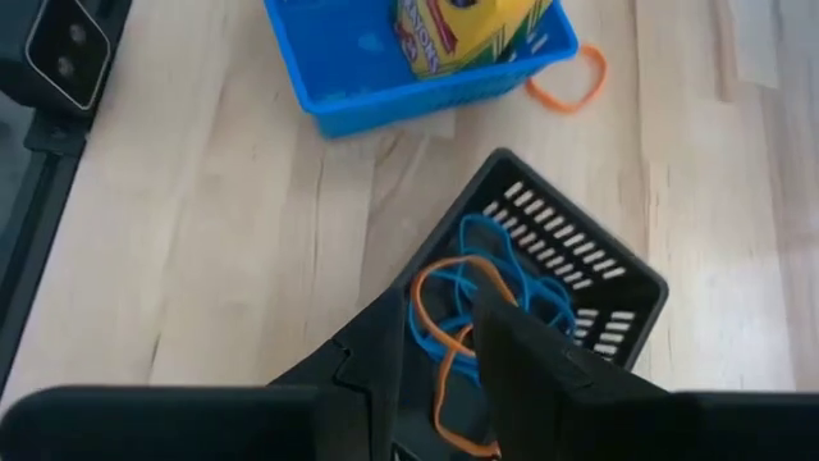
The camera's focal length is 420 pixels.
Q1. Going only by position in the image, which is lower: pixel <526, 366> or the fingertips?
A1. Pixel <526, 366>.

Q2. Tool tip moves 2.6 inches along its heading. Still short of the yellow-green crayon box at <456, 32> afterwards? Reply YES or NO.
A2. YES.

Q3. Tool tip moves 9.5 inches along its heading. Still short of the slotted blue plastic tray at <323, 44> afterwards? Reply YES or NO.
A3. NO.

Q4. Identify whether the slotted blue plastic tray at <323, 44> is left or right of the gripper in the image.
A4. left

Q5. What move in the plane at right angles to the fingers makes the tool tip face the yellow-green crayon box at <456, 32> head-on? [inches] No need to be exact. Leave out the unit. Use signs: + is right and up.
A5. 1, 3

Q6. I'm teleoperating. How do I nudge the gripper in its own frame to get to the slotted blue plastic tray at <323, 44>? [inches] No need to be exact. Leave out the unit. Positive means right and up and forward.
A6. -2, 3, 7

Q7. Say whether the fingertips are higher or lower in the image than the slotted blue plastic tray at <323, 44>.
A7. Lower.

